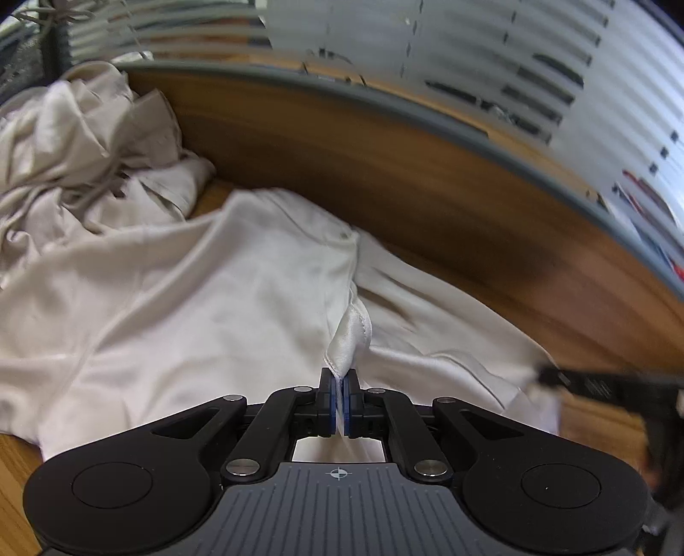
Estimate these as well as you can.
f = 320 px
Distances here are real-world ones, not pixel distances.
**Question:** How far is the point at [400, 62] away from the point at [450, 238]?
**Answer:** Somewhere around 157 millimetres.

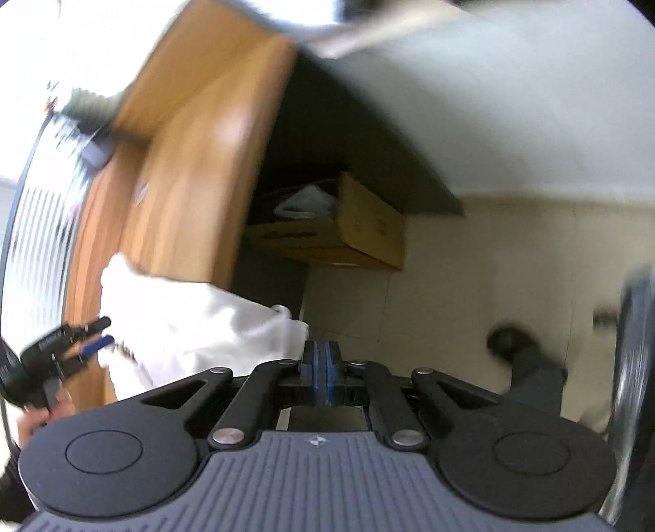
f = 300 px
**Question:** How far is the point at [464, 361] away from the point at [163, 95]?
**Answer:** Somewhere around 903 millimetres.

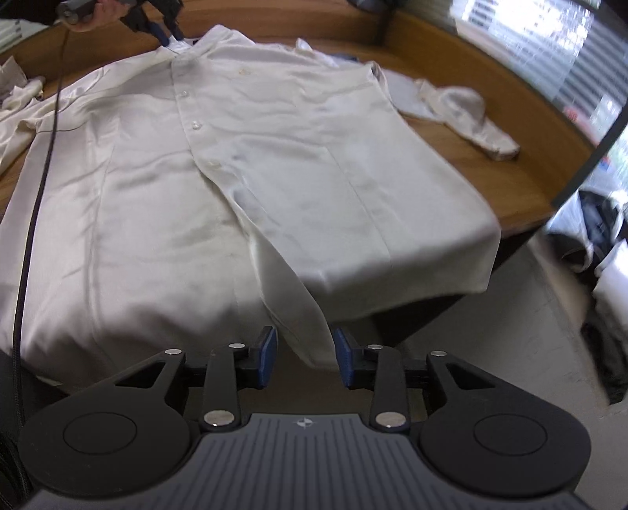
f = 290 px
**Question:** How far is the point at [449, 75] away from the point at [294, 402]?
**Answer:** Somewhere around 932 millimetres.

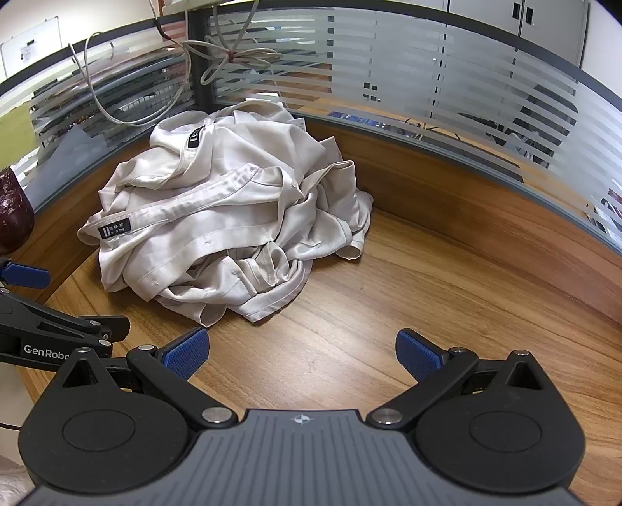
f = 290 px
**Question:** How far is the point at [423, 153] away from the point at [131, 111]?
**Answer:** Somewhere around 478 millimetres.

